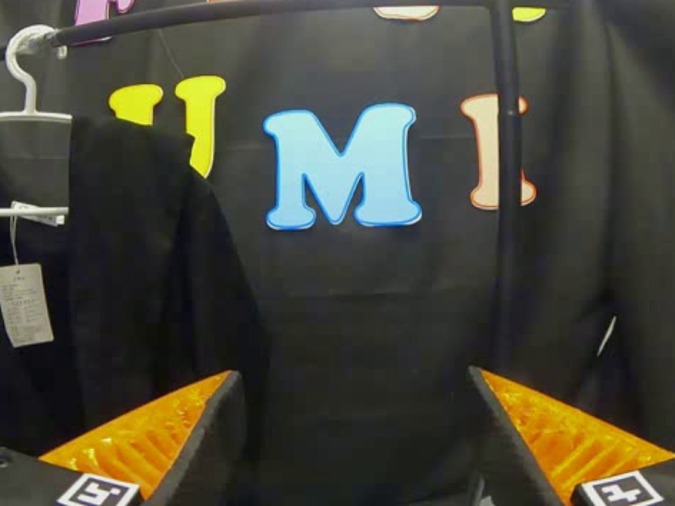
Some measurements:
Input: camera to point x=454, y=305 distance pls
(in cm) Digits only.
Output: 103.4
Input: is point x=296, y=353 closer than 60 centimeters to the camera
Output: no
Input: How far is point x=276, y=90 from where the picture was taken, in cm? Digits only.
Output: 98.9
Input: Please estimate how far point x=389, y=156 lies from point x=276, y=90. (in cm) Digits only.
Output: 31.6
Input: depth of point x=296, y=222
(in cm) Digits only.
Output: 101.7
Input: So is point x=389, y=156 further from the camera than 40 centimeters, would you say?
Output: yes
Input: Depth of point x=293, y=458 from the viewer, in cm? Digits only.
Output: 110.6
